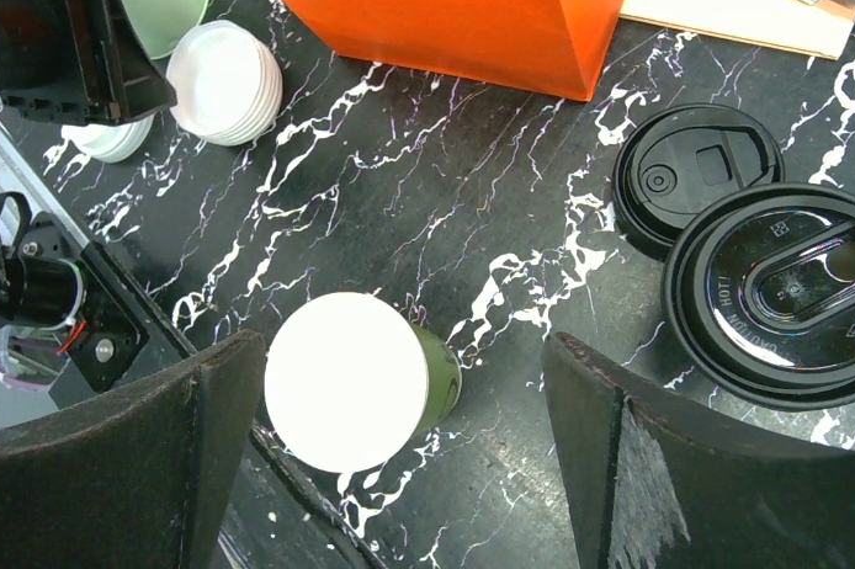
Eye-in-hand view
The separation between the fingertips and the black lid @ x=700, y=153 measures 230 mm.
Projected onto the approach axis, the distance from the fingertips to the orange bag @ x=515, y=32 comes to 205 mm.
With the gripper as reference, the orange bag sits to the right.
